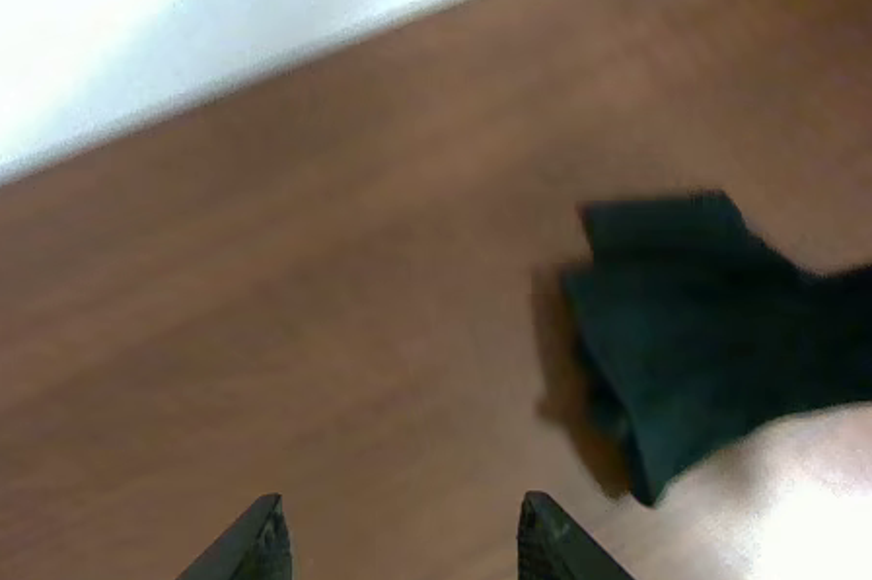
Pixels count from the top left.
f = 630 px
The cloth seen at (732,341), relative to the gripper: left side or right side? Right, as far as I can tell.
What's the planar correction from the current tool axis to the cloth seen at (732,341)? Move the gripper 23.7 centimeters right and 15.6 centimeters down.
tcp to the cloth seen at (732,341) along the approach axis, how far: Around 33.1 centimeters to go.
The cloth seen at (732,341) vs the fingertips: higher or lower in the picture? The cloth seen at (732,341) is higher in the picture.
